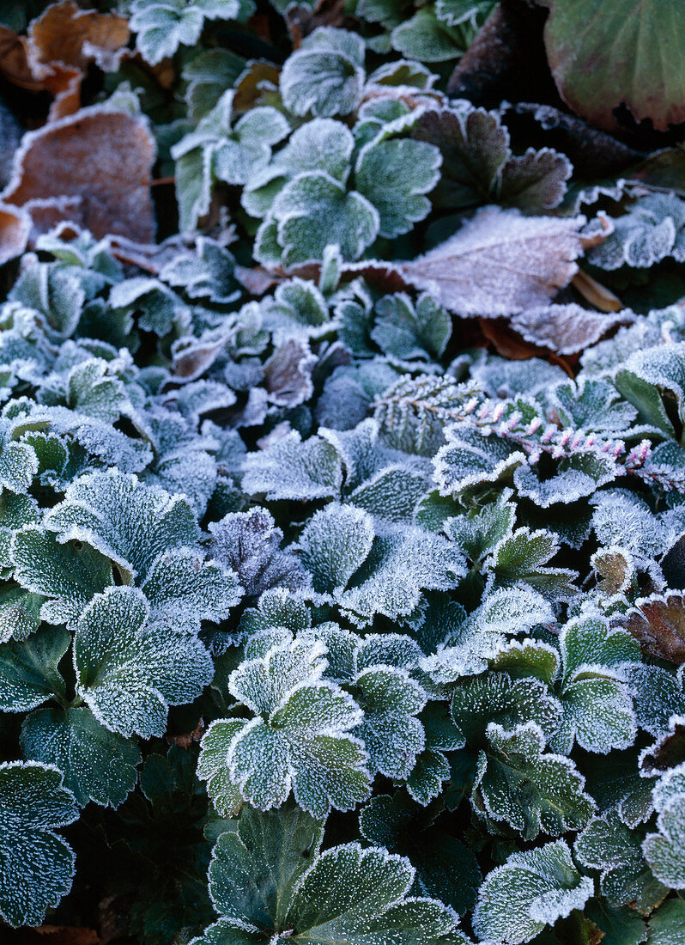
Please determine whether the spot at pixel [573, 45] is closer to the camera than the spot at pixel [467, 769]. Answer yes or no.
No
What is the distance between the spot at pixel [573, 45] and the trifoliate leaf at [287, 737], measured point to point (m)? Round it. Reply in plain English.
roughly 0.24 meters
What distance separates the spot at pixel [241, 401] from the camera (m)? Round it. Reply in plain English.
Around 0.34 meters.
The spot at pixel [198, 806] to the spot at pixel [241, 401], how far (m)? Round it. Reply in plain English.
About 0.13 meters.
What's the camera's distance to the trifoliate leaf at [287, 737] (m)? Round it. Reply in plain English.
The camera is 0.24 meters from the trifoliate leaf at [287, 737].
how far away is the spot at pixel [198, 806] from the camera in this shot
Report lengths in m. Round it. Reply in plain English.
Close to 0.27 meters.
